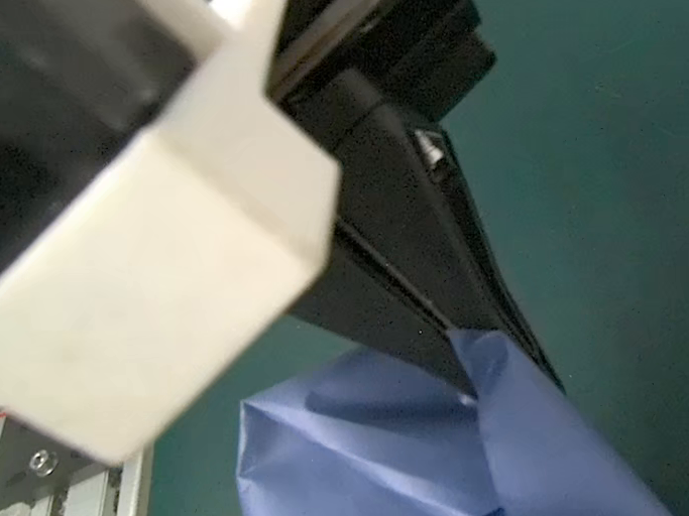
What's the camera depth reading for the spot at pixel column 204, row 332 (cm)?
about 7.7 centimetres
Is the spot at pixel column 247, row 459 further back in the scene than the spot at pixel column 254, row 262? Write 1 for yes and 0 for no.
1
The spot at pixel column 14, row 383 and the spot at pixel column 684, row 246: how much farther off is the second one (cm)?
about 23.6 centimetres
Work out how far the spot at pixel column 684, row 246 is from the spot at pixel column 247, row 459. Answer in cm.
about 23.4 centimetres
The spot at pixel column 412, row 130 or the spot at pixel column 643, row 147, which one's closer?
the spot at pixel column 412, row 130
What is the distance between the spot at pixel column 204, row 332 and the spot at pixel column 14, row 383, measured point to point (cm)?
about 1.7 centimetres
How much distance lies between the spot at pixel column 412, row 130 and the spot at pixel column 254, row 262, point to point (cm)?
about 8.3 centimetres
